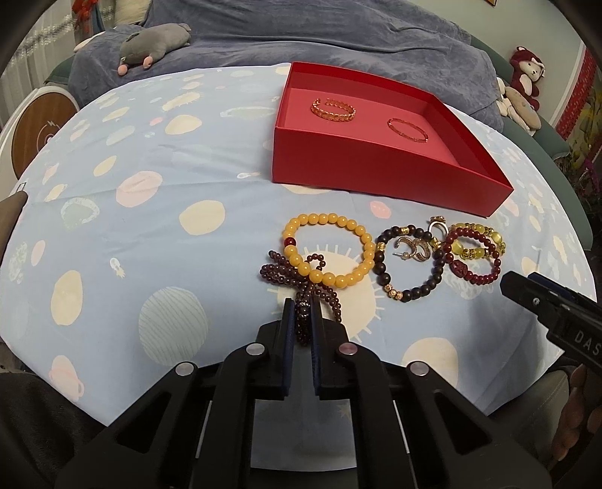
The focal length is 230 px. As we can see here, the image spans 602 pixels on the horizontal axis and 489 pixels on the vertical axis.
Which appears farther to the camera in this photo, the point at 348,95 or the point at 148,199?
the point at 348,95

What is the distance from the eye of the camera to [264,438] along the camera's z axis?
0.284 feet

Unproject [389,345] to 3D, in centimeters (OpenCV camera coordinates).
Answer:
(5.3, 6.1, 12.2)

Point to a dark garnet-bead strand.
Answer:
[301,285]

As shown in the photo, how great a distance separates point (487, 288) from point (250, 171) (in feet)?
0.755

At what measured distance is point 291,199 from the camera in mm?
174

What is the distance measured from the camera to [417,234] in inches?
6.68

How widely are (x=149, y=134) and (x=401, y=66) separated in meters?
1.172

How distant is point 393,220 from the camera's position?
17.6 cm

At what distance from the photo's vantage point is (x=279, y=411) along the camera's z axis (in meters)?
0.096

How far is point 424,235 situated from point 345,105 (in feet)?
0.717

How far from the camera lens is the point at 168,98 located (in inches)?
10.86

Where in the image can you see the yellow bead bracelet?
[329, 249]

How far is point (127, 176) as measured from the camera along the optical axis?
0.172 meters

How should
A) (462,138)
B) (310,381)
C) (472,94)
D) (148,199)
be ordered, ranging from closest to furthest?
(310,381)
(148,199)
(462,138)
(472,94)

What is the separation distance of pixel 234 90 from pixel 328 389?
15.07 inches

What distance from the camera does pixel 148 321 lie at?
0.112 metres

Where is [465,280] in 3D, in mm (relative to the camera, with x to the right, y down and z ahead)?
(134, 30, 153)

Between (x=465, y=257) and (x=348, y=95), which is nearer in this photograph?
(x=465, y=257)
